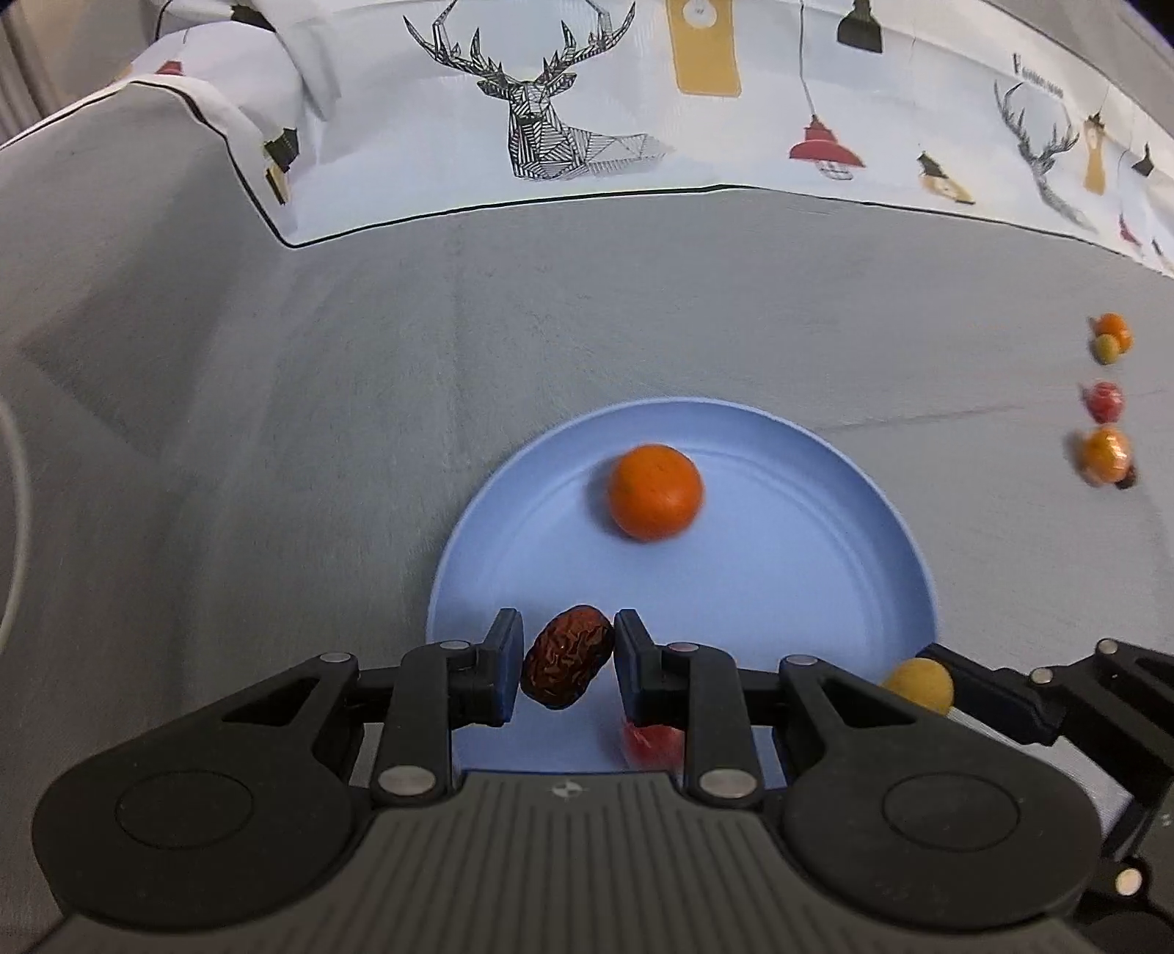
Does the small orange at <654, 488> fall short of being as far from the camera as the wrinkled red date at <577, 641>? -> No.
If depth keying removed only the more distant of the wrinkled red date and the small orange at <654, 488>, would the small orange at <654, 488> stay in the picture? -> No.
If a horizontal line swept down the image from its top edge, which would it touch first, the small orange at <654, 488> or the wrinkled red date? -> The small orange.
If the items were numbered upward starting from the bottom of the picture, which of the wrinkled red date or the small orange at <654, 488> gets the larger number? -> The small orange.
